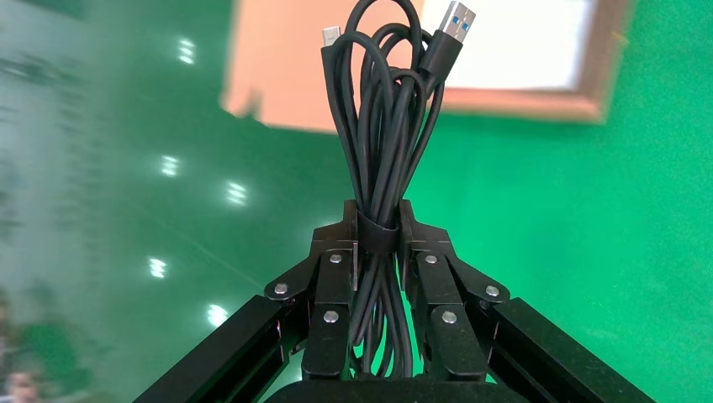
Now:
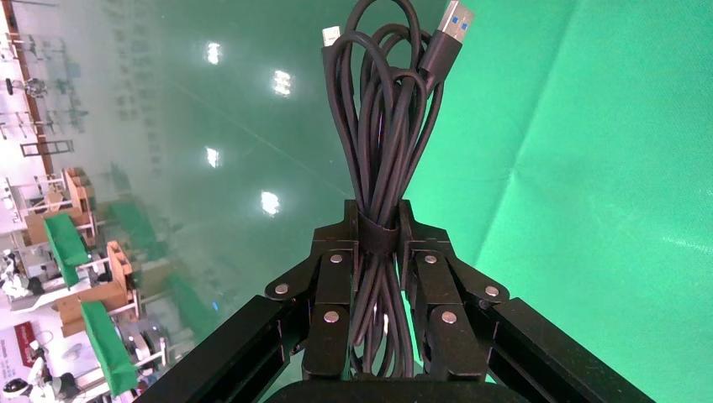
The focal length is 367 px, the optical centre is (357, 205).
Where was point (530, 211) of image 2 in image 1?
hidden
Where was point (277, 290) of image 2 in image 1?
on the gripper
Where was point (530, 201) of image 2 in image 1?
hidden
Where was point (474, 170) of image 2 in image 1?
hidden
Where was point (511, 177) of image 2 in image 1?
hidden
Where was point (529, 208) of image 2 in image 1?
hidden
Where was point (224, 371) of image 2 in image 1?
on the gripper
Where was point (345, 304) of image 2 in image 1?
on the gripper
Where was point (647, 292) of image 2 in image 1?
out of view
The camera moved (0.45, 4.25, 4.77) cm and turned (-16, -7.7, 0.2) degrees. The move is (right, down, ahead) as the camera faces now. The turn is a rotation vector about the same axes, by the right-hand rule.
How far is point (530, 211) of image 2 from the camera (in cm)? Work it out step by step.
In image 1: hidden, so can't triangulate
Depth by eye ≈ 28.0 cm
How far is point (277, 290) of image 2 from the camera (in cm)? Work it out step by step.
In image 1: it moves with the camera, so can't triangulate
Depth by eye ≈ 10.8 cm
